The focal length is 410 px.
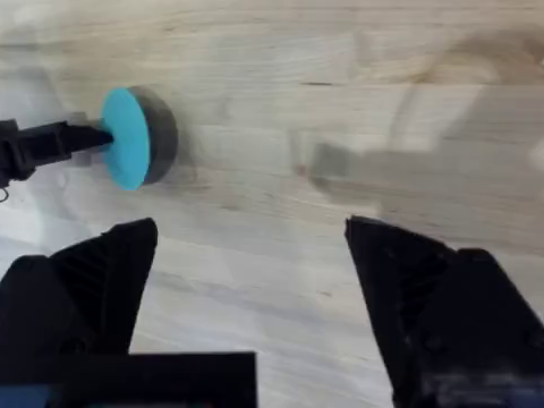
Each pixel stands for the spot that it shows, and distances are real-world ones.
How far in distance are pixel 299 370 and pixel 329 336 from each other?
0.06m

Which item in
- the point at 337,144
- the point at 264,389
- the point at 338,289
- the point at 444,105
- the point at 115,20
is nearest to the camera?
the point at 444,105

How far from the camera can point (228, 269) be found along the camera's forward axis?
47.4 cm

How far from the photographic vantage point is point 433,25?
351mm

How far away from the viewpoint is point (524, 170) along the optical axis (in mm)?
350

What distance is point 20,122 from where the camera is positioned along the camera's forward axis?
544mm

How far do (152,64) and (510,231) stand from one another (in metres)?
0.39

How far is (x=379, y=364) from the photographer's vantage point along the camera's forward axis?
431mm

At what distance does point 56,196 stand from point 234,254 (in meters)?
0.27

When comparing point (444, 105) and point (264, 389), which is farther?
point (264, 389)

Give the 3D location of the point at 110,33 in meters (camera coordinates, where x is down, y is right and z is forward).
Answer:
(-0.197, -0.186, 0.464)

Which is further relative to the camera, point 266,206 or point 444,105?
point 266,206

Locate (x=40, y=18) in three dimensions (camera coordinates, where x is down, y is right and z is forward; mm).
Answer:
(-230, -288, 495)

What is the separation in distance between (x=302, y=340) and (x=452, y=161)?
0.24 m

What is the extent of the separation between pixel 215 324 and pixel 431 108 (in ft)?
1.09

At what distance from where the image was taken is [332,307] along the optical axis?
0.44 metres

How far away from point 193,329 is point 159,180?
0.619ft

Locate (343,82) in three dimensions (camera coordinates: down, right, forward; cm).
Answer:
(-11.3, 6.6, 38.5)

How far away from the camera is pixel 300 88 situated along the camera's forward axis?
0.40m

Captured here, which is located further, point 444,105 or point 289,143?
point 289,143

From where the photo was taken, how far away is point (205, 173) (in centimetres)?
45.7

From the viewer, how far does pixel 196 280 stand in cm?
49.3

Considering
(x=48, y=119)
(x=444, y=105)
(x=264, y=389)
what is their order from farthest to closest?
(x=48, y=119) → (x=264, y=389) → (x=444, y=105)
